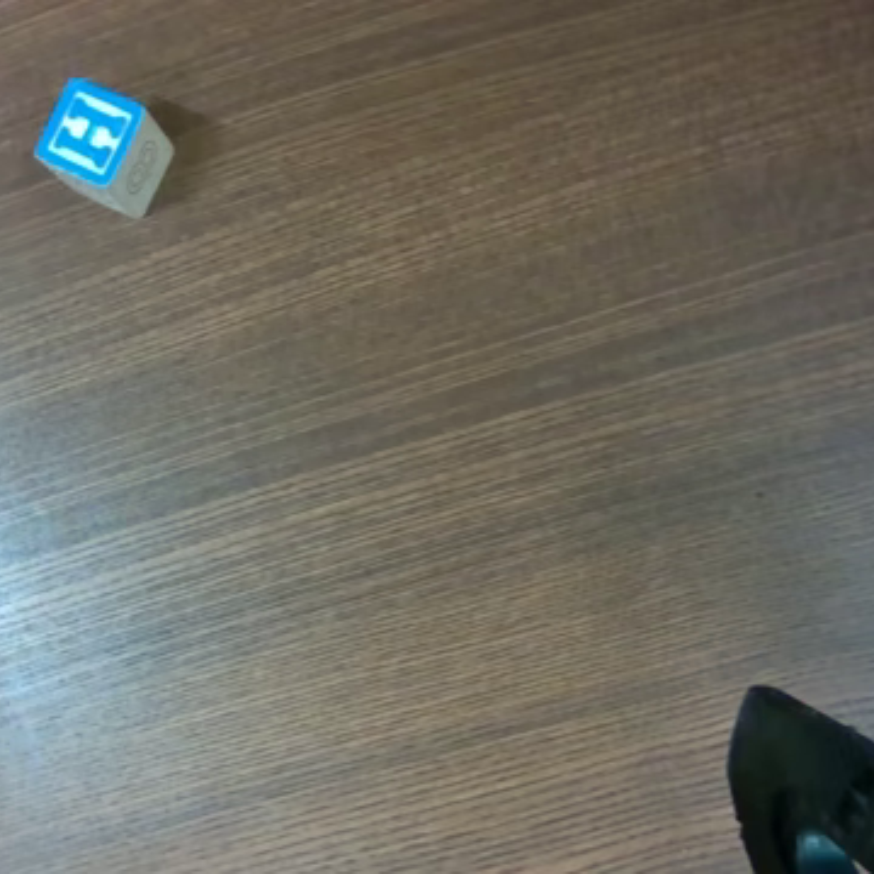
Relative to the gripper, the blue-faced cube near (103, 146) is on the left.
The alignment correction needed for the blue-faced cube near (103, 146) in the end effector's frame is 8.4 centimeters left and 5.0 centimeters up.
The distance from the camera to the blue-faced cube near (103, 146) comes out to 25.9 centimeters.
